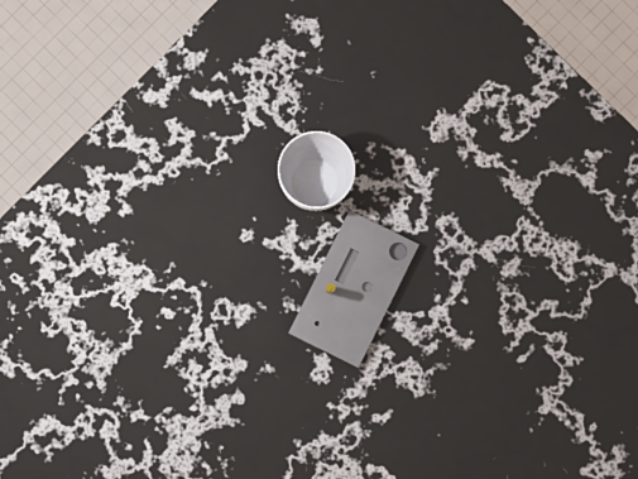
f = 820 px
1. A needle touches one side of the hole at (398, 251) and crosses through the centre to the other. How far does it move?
About 0.02 m
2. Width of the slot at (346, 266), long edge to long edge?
About 0.01 m
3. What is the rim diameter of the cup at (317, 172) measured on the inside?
About 0.08 m
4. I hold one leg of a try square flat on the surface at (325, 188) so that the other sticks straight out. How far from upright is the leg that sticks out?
About 0 deg
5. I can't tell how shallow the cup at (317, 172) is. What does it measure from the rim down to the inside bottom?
About 0.08 m
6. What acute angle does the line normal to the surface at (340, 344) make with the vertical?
About 0 deg
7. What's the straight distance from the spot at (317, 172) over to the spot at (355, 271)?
About 0.13 m
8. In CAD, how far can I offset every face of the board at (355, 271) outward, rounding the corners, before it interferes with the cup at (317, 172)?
About 0.02 m
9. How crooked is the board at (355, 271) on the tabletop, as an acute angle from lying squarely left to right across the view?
About 64 deg
